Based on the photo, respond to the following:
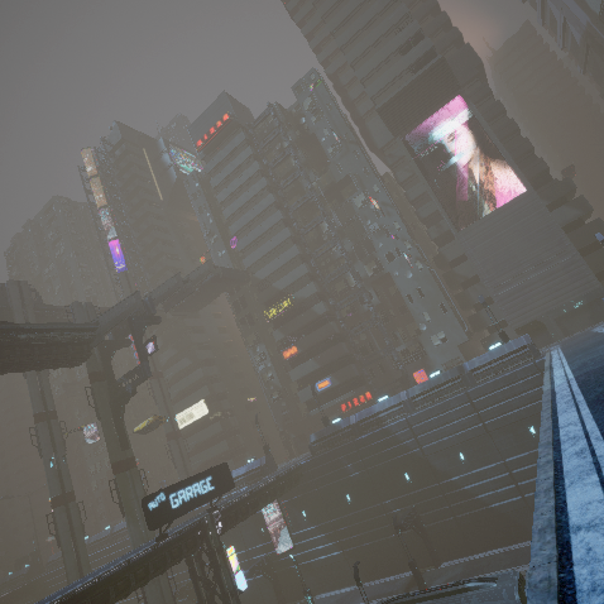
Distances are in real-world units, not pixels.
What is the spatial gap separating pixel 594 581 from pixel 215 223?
2614 inches

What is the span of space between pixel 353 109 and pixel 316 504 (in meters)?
52.4

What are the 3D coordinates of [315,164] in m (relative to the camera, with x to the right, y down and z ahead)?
(2.12, -21.15, 61.49)

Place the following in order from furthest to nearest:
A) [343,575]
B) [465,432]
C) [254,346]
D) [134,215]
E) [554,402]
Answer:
1. [134,215]
2. [254,346]
3. [343,575]
4. [465,432]
5. [554,402]

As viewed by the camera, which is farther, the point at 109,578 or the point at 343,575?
the point at 343,575

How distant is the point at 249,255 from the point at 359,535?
3818 centimetres

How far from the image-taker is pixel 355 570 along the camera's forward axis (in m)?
26.4

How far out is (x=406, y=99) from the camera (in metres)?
47.4

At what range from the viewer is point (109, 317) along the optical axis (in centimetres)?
3946

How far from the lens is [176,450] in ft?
187

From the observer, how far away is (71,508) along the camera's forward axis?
44.0 m

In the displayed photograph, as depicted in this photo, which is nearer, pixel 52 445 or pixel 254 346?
pixel 52 445

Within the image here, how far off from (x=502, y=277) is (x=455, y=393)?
15.8 m

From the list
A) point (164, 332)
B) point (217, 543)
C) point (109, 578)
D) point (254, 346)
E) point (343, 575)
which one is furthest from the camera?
point (164, 332)

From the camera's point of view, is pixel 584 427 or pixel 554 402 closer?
pixel 584 427

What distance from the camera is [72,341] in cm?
3557

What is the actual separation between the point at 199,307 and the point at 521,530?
49352 millimetres

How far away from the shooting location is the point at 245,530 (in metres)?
46.3

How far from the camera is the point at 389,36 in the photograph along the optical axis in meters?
48.2

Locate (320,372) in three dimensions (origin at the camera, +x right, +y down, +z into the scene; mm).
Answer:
(2491, 9110, 53235)

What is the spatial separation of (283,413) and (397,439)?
22802mm

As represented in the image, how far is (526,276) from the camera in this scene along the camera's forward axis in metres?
41.9

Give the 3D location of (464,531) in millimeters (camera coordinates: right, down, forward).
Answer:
(13770, 19322, 34154)
